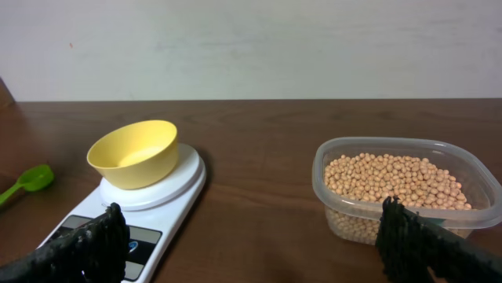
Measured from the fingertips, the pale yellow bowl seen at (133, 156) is 33.4 centimetres away.
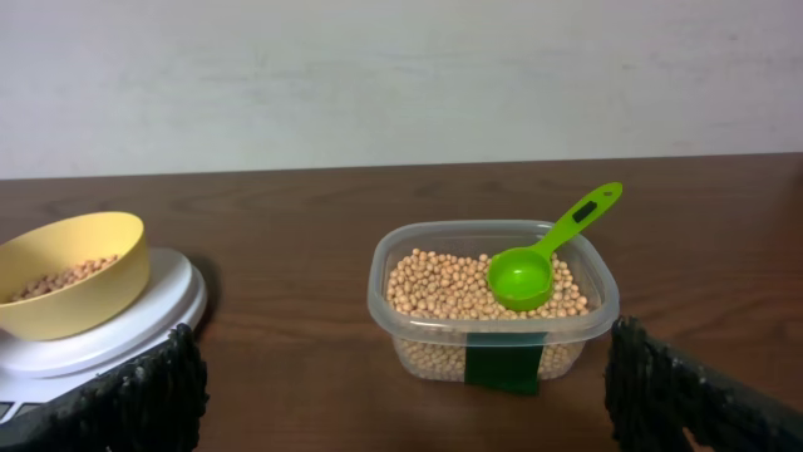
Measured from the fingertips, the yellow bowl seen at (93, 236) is 36.9 centimetres away.
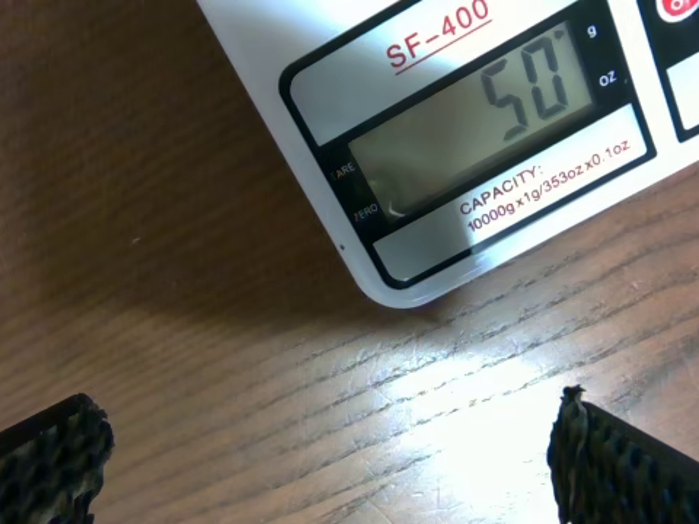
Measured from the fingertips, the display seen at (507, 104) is 7.9 centimetres away.
